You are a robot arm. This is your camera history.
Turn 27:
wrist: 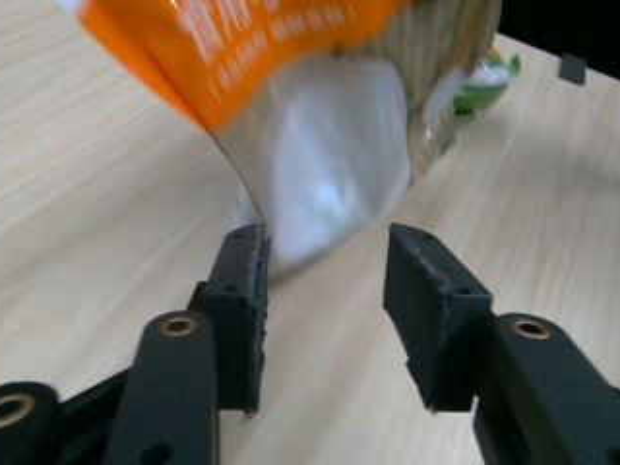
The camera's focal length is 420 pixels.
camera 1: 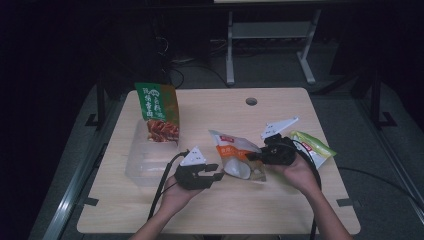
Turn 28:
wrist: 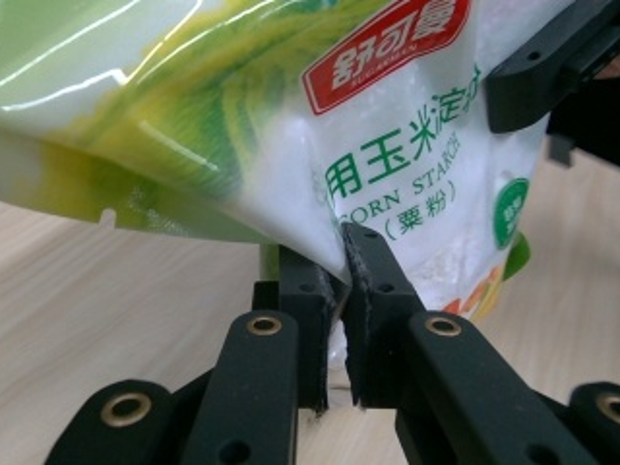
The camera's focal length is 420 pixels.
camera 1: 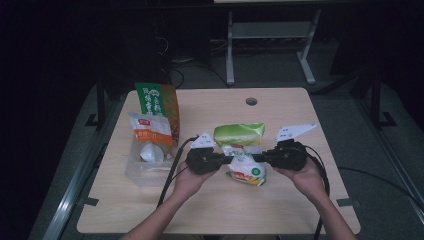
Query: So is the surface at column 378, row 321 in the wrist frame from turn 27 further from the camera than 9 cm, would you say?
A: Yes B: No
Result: A
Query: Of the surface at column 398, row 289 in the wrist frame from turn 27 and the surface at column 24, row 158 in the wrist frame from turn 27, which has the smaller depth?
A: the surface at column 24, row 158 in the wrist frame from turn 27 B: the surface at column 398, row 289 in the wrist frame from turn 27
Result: B
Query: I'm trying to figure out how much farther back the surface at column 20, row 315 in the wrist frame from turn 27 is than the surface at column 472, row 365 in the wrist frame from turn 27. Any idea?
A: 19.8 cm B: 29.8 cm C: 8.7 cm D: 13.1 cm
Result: C
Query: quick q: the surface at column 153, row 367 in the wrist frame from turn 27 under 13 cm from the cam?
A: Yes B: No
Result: A
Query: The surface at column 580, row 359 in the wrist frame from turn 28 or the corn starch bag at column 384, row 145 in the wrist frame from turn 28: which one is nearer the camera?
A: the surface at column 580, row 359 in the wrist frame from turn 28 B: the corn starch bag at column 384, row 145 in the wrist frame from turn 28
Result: B
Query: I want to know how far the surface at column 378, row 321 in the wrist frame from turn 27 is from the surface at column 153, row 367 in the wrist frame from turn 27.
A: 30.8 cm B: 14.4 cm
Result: B
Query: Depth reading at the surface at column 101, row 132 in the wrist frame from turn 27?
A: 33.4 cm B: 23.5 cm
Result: B
